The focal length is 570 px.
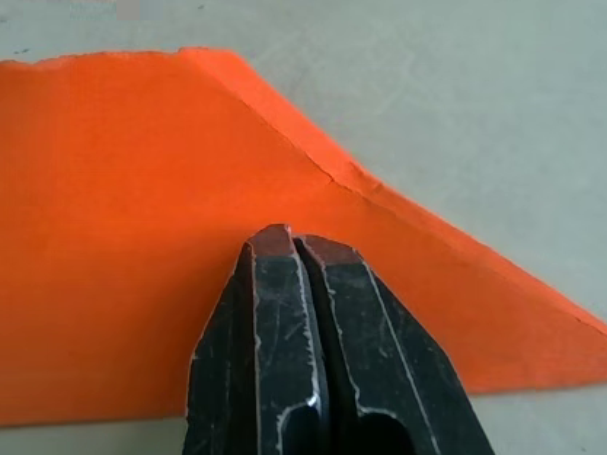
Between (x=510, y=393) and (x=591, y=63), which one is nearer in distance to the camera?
(x=510, y=393)

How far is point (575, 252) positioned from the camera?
110 mm

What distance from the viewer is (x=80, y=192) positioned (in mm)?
111

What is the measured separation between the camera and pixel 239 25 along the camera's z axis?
155 millimetres

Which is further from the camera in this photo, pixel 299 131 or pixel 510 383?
pixel 299 131

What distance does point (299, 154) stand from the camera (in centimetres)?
11.5

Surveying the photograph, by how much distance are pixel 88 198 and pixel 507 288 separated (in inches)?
3.12

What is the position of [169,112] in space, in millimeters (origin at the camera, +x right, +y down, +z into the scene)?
(-29, -25, 118)

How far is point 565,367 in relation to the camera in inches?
3.84

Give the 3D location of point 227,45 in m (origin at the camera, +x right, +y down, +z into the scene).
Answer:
(-0.021, -0.050, 0.151)

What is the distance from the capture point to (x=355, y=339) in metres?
0.068

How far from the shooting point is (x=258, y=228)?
10.9 centimetres

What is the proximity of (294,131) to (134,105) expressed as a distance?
35 mm

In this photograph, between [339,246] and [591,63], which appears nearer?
[339,246]

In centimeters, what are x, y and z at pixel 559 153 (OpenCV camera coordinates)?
(5.3, -1.6, 12.2)

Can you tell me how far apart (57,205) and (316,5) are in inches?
3.61

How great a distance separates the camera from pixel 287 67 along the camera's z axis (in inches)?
5.63

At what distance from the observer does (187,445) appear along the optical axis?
6.3cm

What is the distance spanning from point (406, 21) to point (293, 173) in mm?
63

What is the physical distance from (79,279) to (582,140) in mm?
106

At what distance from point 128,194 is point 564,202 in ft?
0.284
